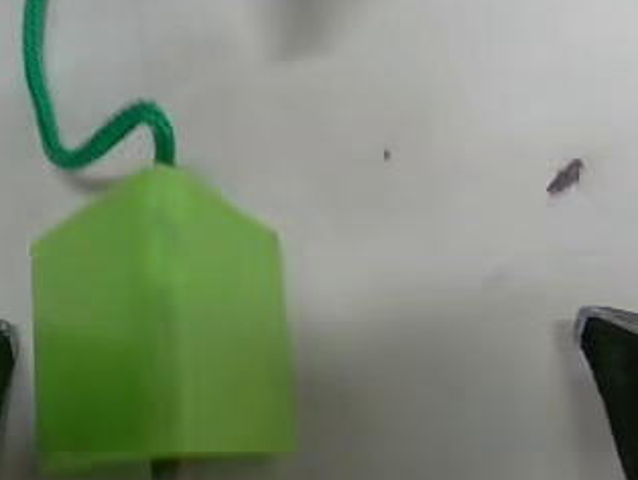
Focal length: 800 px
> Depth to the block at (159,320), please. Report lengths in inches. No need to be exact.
3 in.
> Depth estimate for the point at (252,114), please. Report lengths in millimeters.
109 mm.
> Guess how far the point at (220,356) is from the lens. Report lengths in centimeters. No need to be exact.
9 cm.
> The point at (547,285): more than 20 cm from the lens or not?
No.
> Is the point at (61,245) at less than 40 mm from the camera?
No.
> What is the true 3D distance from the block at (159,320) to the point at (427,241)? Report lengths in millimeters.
41 mm.
